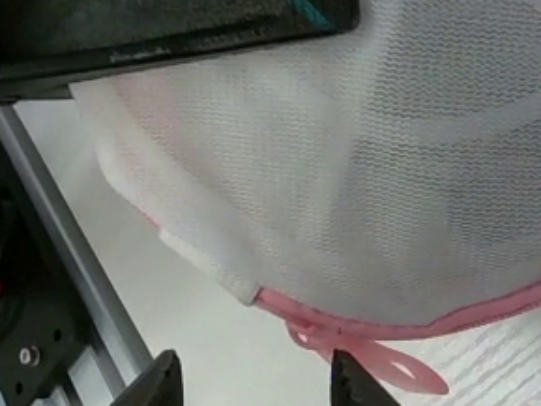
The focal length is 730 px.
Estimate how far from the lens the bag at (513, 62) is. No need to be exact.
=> 5 inches.
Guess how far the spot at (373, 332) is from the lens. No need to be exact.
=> 6 inches.
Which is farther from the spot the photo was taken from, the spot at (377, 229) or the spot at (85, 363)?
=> The spot at (85, 363).
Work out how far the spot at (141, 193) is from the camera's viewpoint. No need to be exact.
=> 6 inches.
